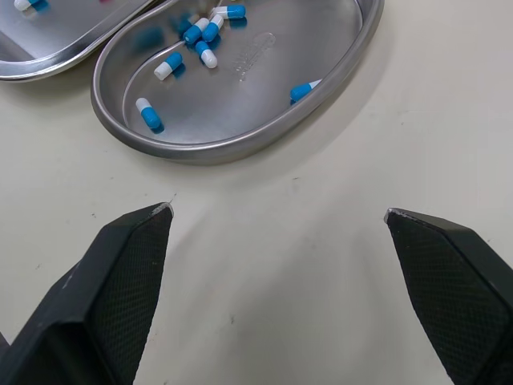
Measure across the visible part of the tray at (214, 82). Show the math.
Real span ≈ 12.4 cm
Edges: (93, 82), (341, 82)
Apparent span = 341 − 93 = 248 px
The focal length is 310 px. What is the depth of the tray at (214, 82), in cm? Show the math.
Distance = focal length × real span / apparent span = 310 × 12.4 / 248 = 15.5 cm
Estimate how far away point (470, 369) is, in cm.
6.4
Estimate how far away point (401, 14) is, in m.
0.188
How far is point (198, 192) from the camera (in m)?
0.153
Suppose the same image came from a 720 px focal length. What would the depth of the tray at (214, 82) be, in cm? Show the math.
Distance = focal length × real span / apparent span = 720 × 12.4 / 248 = 36.0 cm
